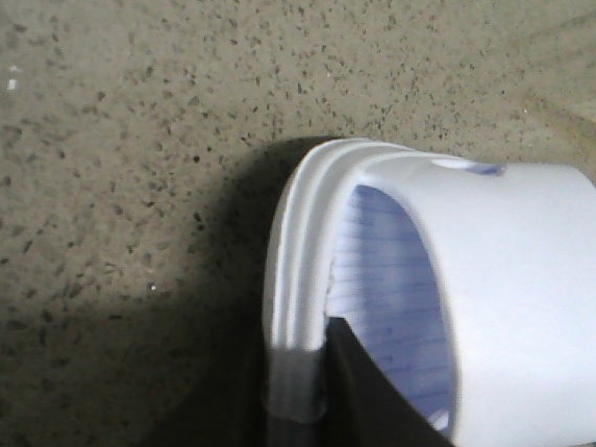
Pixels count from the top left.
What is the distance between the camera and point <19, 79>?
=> 4.1 inches
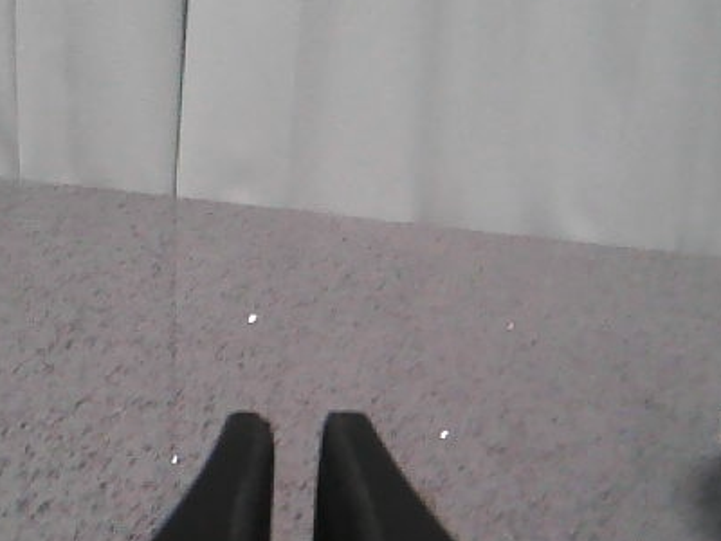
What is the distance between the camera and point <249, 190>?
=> 25.2 inches
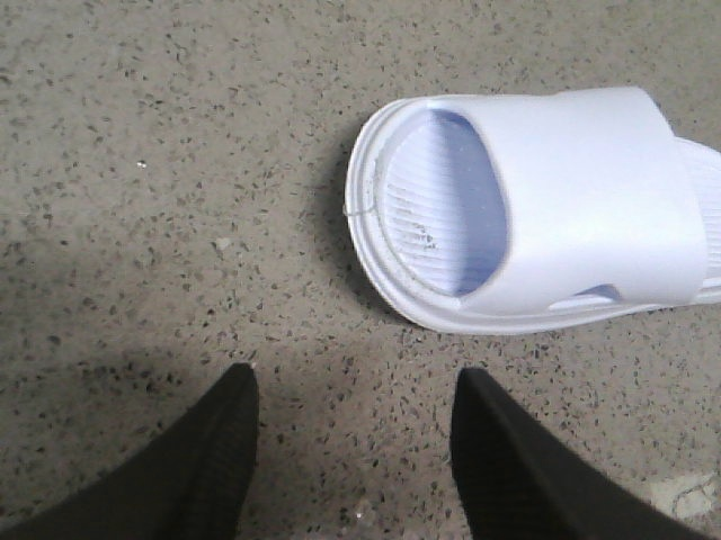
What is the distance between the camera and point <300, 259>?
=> 7.6 inches
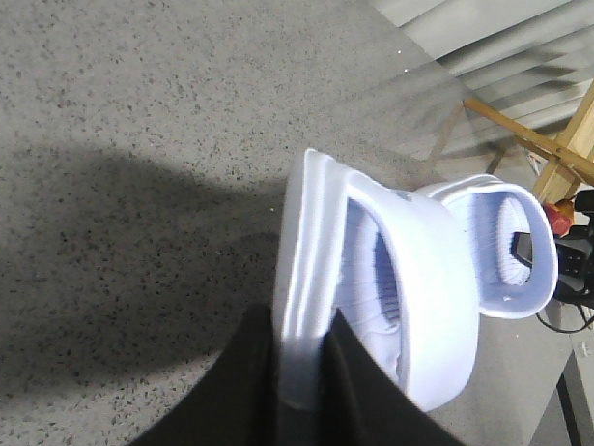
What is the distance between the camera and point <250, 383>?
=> 3.1 inches
